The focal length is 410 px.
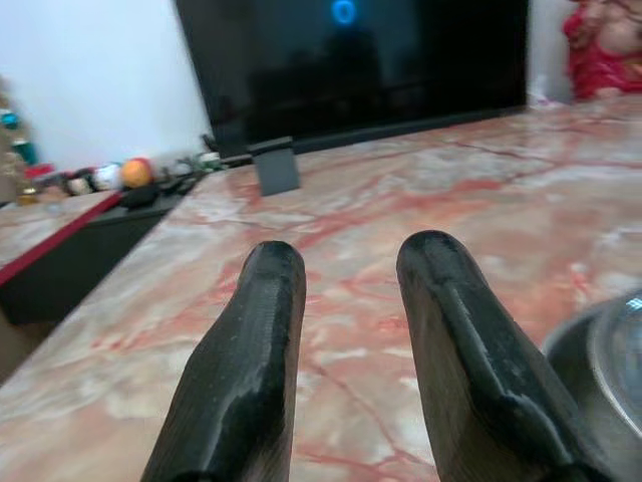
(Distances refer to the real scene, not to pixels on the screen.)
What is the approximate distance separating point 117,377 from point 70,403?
3.3 centimetres

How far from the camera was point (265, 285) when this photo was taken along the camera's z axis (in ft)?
0.262

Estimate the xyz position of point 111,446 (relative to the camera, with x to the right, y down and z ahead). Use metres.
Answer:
(-0.128, 0.122, 0.249)

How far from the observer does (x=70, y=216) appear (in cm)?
78.3

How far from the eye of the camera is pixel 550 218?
0.399m

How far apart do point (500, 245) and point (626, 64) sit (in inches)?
49.69

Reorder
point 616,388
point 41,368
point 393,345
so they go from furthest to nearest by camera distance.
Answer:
point 41,368 → point 393,345 → point 616,388

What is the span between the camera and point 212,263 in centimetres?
46.2

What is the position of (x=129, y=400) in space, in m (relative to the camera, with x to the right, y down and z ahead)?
(-0.133, 0.107, 0.283)

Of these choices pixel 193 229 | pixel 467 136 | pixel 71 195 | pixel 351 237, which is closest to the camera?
pixel 351 237

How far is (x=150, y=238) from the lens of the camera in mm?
576

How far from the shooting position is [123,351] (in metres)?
0.337

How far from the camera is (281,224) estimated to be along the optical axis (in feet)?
1.729

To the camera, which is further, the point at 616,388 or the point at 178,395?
the point at 616,388

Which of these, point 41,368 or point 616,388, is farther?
point 41,368

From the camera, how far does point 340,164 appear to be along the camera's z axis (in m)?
0.731

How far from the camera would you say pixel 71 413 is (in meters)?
0.283

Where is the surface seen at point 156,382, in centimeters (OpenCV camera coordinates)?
(-11.8, 9.9, 29.4)

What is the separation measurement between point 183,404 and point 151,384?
0.874ft

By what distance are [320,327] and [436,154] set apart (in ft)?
1.495

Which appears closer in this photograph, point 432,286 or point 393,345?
point 432,286

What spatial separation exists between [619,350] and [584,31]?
4.491ft
